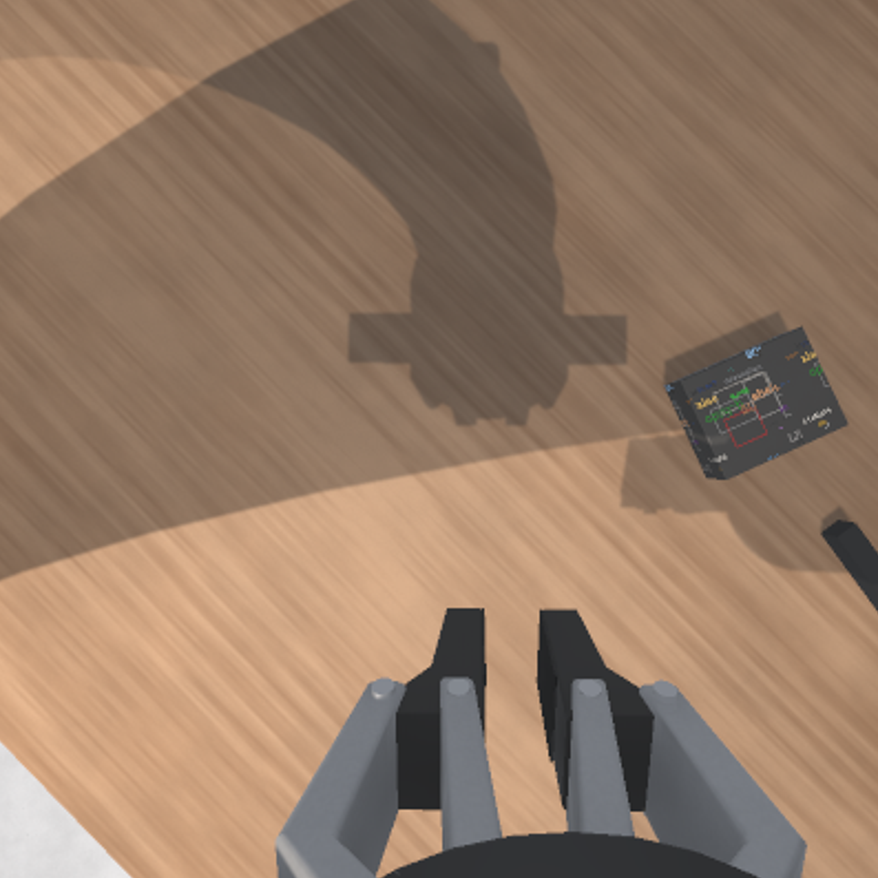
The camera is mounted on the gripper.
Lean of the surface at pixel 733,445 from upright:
90 deg
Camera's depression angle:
86 deg
